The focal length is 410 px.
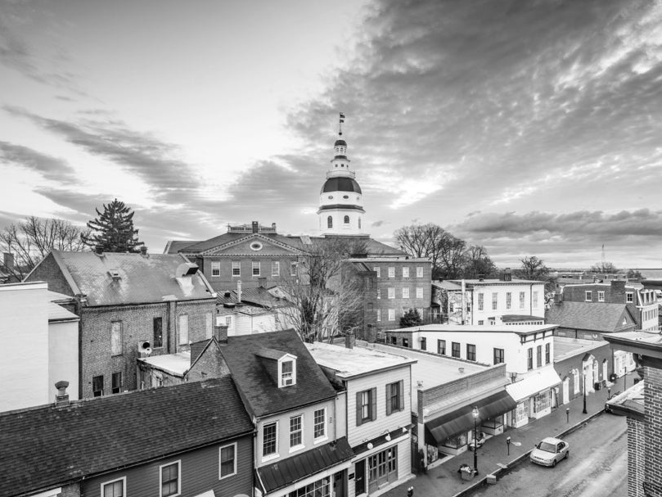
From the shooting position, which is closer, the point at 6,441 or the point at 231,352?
the point at 6,441

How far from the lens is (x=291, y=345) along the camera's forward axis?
1944 centimetres

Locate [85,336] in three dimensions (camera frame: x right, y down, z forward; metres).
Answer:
(-16.35, 5.92, 27.60)

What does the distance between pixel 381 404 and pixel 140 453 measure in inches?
420

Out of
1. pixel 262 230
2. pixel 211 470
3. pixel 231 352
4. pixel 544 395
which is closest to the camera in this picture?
pixel 211 470

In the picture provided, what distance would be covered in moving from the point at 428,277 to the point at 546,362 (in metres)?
22.6

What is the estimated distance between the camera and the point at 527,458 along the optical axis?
22471 mm

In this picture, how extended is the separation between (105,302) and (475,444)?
1007 inches

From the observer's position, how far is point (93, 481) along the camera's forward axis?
12465mm

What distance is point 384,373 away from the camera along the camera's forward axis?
19.5 meters

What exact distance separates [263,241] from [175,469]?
143 ft

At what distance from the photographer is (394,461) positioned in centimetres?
2012

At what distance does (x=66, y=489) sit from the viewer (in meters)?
12.0

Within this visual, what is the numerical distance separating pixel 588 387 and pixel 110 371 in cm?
3929

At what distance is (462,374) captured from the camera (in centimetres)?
2614

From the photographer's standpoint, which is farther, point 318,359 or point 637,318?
point 637,318

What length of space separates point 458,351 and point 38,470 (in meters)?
27.5

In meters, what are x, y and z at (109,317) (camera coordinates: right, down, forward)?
(-15.53, 4.91, 29.03)

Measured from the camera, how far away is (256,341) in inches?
742

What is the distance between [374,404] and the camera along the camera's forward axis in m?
19.1

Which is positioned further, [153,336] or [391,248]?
[391,248]

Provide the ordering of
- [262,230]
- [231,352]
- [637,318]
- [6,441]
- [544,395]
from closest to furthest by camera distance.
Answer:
1. [6,441]
2. [231,352]
3. [544,395]
4. [637,318]
5. [262,230]

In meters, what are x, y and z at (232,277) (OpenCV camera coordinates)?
(-12.93, 3.94, 54.37)
